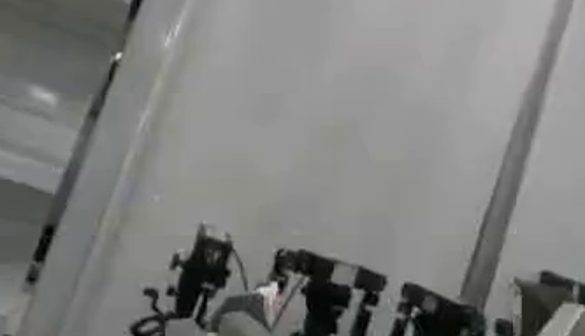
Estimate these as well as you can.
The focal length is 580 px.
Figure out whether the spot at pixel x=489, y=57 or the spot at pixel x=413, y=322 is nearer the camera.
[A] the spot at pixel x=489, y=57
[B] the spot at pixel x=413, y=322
[B] the spot at pixel x=413, y=322
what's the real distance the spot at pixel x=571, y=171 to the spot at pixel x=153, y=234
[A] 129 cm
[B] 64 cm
[A] 129 cm
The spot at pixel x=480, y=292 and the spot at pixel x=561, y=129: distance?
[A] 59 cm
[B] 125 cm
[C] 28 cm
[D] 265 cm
[A] 59 cm
